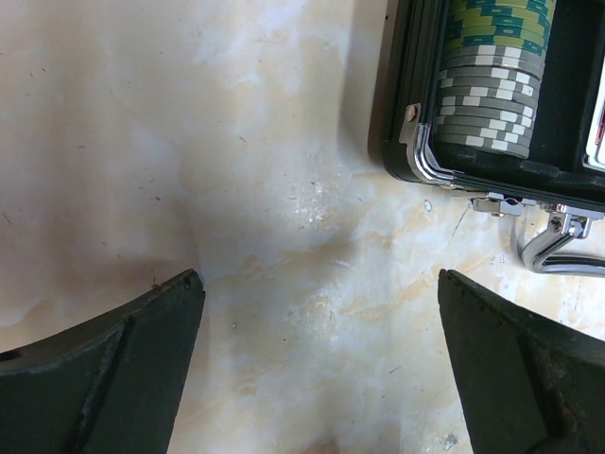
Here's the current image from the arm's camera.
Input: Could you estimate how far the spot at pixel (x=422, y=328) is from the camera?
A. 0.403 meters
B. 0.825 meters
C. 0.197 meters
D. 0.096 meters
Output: C
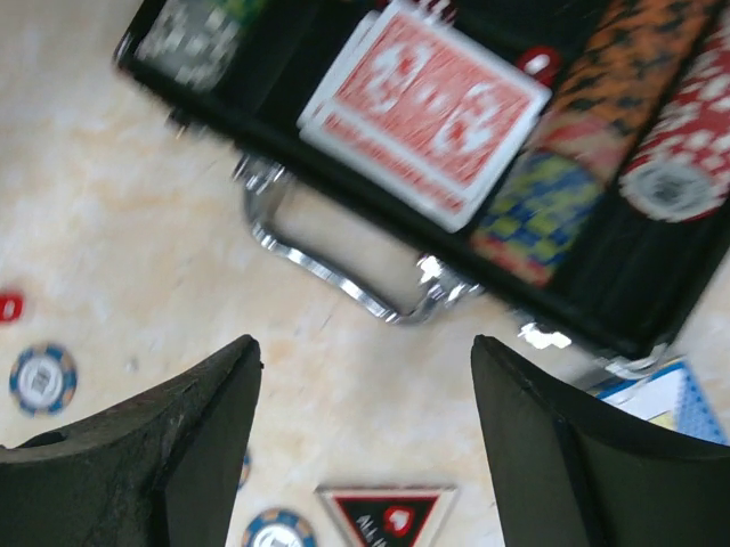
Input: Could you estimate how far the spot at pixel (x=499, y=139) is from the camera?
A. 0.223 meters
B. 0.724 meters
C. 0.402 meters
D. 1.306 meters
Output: A
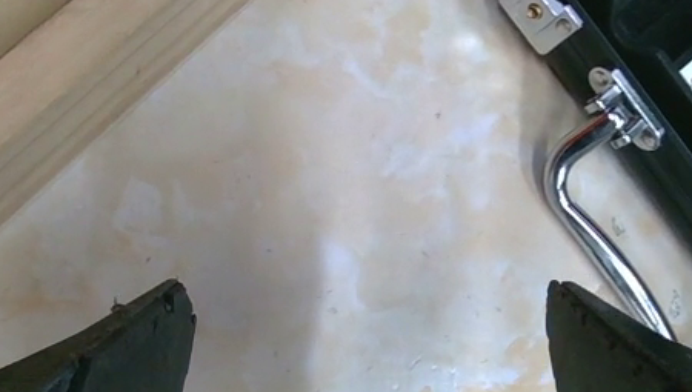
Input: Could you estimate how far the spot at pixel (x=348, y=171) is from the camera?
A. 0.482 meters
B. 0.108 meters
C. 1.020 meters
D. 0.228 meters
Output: D
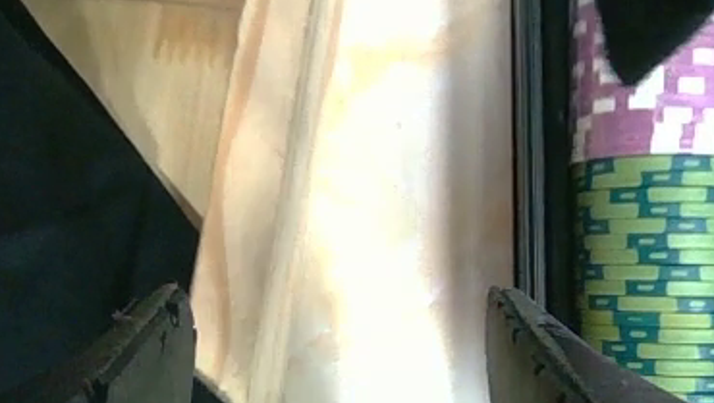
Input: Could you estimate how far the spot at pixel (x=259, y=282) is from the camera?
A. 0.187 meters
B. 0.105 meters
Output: A
